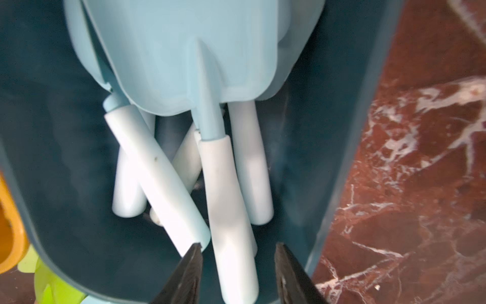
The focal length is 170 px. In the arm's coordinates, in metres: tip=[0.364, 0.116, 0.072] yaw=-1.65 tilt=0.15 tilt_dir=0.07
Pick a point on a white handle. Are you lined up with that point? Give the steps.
White handle: at (225, 197)
Where the gripper would land: (239, 241)
Offset right in the picture ≈ -0.009 m
Offset up in the picture ≈ 0.024 m
Picture right, in the arm's axes = (cos(yaw), sin(yaw)) = (cos(-1.65), sin(-1.65)) = (-0.079, -0.997)
Picture up, in the arm's axes = (-sin(yaw), cos(yaw)) = (0.997, -0.079)
Move = offset right × picture right + offset up × picture up = -0.009 × (-0.079, -0.997) + 0.024 × (0.997, -0.079) = (0.025, 0.007) m
New position = tip + move = (0.364, 0.116) + (0.025, 0.007) = (0.389, 0.123) m
Distance to move = √(0.025² + 0.007²) = 0.026 m
Lined up (within 0.02 m)? 0.026 ≥ 0.02, so no
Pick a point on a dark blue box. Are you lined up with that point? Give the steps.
Dark blue box: at (341, 131)
Where the gripper would land: (239, 241)
Offset right in the picture ≈ 0.045 m
Offset up in the picture ≈ 0.062 m
Picture right, in the arm's axes = (cos(yaw), sin(yaw)) = (cos(-1.65), sin(-1.65)) = (-0.079, -0.997)
Picture up, in the arm's axes = (-sin(yaw), cos(yaw)) = (0.997, -0.079)
Move = offset right × picture right + offset up × picture up = 0.045 × (-0.079, -0.997) + 0.062 × (0.997, -0.079) = (0.058, -0.050) m
New position = tip + move = (0.364, 0.116) + (0.058, -0.050) = (0.422, 0.066) m
Distance to move = √(0.058² + (-0.050)²) = 0.077 m
Lined up (within 0.02 m)? 0.077 ≥ 0.02, so no
